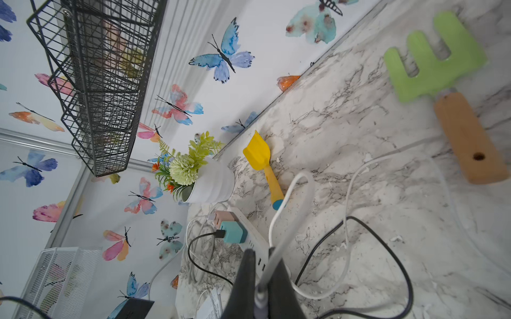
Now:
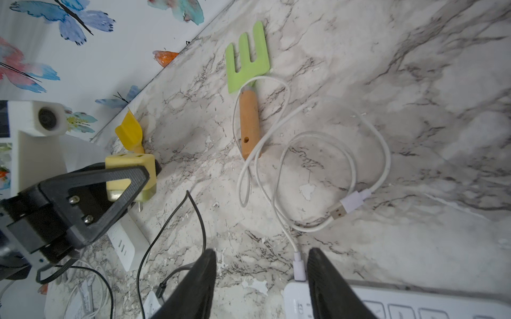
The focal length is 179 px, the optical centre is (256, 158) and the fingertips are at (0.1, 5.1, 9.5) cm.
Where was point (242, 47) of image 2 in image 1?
[416, 47]
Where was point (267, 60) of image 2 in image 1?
[477, 51]
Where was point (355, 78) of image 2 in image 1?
out of view
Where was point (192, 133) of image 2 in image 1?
[338, 151]
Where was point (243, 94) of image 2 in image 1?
[447, 99]
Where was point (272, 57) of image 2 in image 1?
[484, 46]
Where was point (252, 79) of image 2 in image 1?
[448, 79]
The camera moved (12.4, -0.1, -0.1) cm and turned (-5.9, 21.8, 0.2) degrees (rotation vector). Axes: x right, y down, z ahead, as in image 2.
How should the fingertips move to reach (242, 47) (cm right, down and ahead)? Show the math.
Match in image 1: (416, 47)
Lens distortion: small
With the camera's turn undone = (416, 47) rotated by (5.9, -21.8, -0.2) degrees = (326, 47)
Parallax in x = 326 - 242 = 84 px
Pixels from centre = 326 - 256 = 70 px
Depth = (focal length * move right - pixels from centre * move ahead) / parallax = (179 * 12.4 - 70 * (-0.1)) / 84 = (2219.6 - (-7)) / 84 = 2226.6 / 84 = 26.5 cm
Right of the camera: about -2.1 cm
Down from the camera: about -15.4 cm
Offset = (right, down, depth) - fingertips = (-2.1, -15.4, 26.5) - (0.1, 5.1, 9.5) = (-2.2, -20.5, 17.0) cm
Would closing now pinch that exact spot? no
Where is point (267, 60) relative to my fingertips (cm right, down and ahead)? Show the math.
Match in image 1: (477, 51)
Lens distortion: small
With the camera's turn undone = (477, 51) rotated by (5.9, -21.8, -0.2) degrees = (362, 60)
Parallax in x = 362 - 267 = 95 px
Pixels from centre = 362 - 256 = 106 px
Depth = (focal length * move right - pixels from centre * move ahead) / parallax = (179 * 12.4 - 106 * (-0.1)) / 95 = (2219.6 - (-10.6)) / 95 = 2230.2 / 95 = 23.5 cm
Right of the camera: about 1.4 cm
Down from the camera: about -12.0 cm
Offset = (right, down, depth) - fingertips = (1.4, -12.0, 23.5) - (0.1, 5.1, 9.5) = (1.3, -17.1, 14.0) cm
Would closing now pinch that exact spot? no
